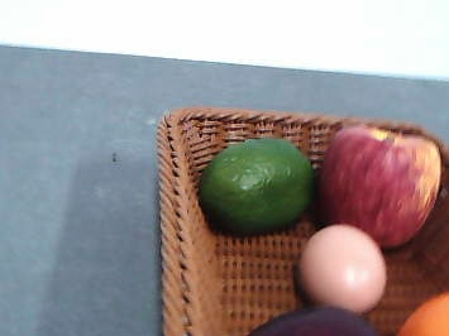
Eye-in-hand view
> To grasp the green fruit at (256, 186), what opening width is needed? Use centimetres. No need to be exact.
That'd be about 7 centimetres.
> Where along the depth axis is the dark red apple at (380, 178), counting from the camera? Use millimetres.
Depth: 330 millimetres.
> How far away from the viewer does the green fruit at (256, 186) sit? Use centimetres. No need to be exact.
It's 34 centimetres away.
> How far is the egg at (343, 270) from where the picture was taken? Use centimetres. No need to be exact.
About 29 centimetres from the camera.
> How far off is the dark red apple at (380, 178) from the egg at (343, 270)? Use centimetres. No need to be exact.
Straight line: 7 centimetres.
